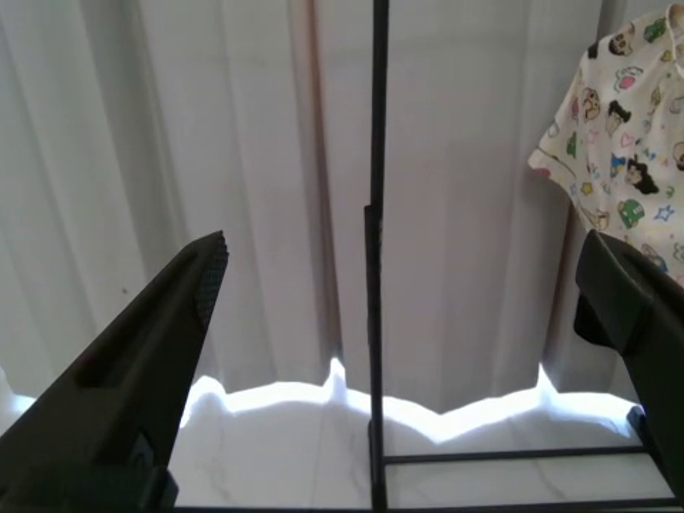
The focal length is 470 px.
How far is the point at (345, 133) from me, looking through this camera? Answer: 1031 mm.
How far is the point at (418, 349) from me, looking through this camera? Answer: 1292 mm.
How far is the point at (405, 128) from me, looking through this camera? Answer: 1012 mm.
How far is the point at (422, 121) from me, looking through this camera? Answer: 1002 mm.
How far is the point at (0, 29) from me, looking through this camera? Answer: 876 mm.
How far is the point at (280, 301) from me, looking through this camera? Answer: 1249 mm.
